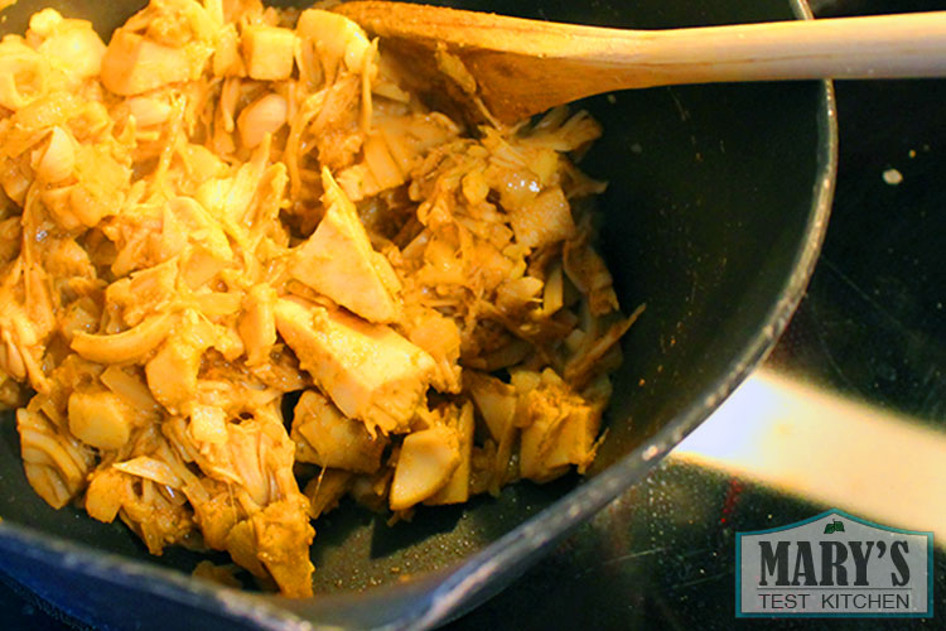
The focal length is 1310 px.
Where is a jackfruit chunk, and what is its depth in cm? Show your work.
Location: (357, 364)
Edges: (276, 306), (418, 405)
Size in the image = sqrt((418 - 276)^2 + (405 - 306)^2) = 173 px
Physical size: about 3.8 cm
Distance from the camera = focal length * physical size / size in the image = 1310 * 3.8 / 173 = 28.8 cm
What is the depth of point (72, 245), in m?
0.293
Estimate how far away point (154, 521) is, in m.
0.279
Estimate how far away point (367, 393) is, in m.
0.284
